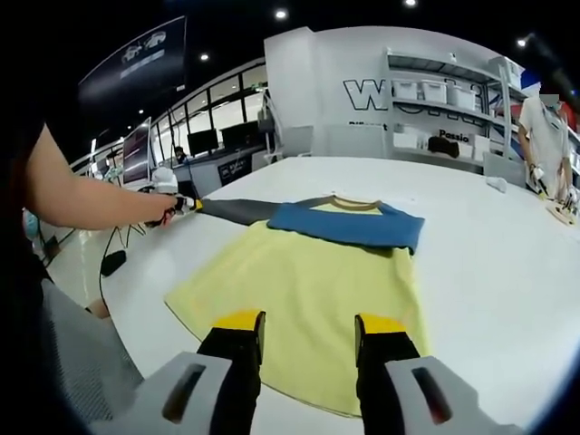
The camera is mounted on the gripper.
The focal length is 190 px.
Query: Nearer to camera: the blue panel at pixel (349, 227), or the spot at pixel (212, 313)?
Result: spot at pixel (212, 313)
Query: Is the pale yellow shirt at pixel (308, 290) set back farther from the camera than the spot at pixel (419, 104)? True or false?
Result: false
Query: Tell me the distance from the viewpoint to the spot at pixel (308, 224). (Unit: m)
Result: 0.379
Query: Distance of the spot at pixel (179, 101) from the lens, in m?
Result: 3.563
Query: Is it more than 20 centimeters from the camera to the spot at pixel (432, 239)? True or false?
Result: true
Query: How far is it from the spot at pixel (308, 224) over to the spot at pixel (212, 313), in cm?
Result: 24.2
